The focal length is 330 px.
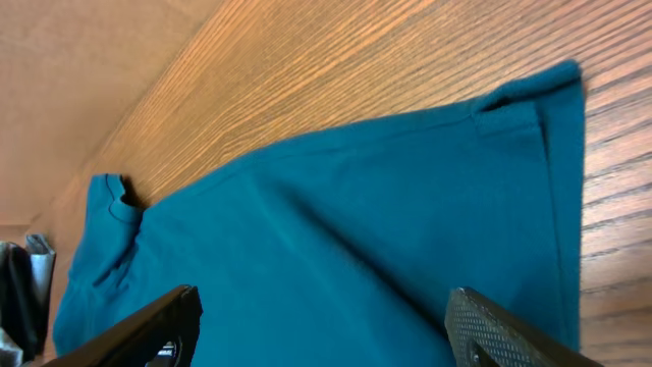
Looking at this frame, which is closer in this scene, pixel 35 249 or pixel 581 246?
pixel 581 246

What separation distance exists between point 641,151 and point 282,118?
0.682 feet

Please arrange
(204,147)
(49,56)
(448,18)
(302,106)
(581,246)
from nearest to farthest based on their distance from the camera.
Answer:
1. (581,246)
2. (448,18)
3. (302,106)
4. (204,147)
5. (49,56)

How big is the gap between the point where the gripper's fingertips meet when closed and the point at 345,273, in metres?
0.11

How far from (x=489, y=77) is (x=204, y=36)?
31.5 centimetres

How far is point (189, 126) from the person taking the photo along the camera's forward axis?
0.36 metres

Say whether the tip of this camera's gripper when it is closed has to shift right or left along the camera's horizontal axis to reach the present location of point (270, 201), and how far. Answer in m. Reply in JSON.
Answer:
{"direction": "left", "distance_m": 0.040}

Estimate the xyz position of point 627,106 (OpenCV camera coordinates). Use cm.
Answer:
(11.9, -3.0, 12.8)

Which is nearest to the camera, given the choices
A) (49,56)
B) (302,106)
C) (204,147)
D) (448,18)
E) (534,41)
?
(534,41)

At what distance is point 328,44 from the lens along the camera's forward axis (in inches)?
9.38

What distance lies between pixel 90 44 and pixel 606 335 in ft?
1.65

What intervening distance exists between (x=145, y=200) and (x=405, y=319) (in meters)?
0.36

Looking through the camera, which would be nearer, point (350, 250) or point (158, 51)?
point (350, 250)

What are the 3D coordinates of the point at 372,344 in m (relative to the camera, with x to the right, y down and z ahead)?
(0.027, 0.090, 0.183)

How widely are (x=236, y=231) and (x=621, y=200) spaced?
241 mm

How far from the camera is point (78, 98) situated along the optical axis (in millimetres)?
452

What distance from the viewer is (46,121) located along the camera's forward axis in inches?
19.06

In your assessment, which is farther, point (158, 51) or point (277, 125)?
point (158, 51)

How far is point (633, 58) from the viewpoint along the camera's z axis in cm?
12.9

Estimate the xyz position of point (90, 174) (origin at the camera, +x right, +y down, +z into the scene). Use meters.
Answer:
(-0.404, -0.013, 0.568)

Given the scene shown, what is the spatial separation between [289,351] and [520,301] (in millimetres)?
148

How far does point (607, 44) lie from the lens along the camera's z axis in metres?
0.14

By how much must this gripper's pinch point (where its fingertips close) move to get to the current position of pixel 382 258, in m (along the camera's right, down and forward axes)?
(0.034, 0.008, 0.091)

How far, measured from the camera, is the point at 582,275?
0.427 feet

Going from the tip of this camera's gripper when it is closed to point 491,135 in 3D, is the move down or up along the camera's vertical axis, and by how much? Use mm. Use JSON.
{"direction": "up", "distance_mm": 56}

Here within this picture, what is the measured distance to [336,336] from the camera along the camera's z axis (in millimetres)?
199

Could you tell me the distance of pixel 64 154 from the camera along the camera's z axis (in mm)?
571
